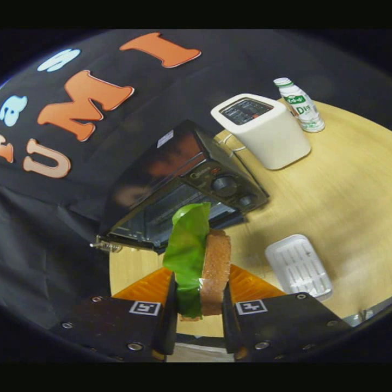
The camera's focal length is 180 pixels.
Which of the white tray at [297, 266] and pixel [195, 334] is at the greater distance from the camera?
Pixel [195, 334] is deeper.
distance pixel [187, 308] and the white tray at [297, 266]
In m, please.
Estimated: 0.221 meters.
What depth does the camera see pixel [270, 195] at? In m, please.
I'd estimate 0.345 meters.
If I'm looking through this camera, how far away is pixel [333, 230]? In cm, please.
About 22.4 centimeters from the camera.
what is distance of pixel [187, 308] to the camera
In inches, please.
The depth is 3.9 inches.
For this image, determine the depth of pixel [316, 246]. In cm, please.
About 23.4 centimeters from the camera.
